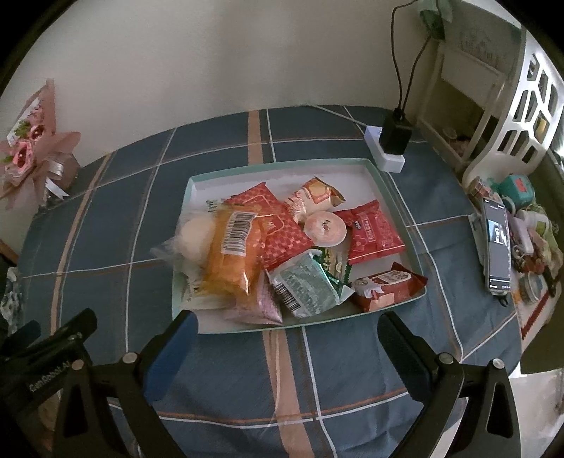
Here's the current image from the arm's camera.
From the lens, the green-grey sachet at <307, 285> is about 19.8 cm away.
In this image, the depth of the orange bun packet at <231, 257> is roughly 18.2 cm.
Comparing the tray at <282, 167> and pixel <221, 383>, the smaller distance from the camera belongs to pixel <221, 383>.
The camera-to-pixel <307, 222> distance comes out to 24.6 cm.
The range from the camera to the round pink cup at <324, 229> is 24.2 cm.
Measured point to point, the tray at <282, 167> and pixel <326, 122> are 21.5 cm apart.
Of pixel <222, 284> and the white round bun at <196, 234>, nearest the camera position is pixel <222, 284>.
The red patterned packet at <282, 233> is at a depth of 23.5 cm.
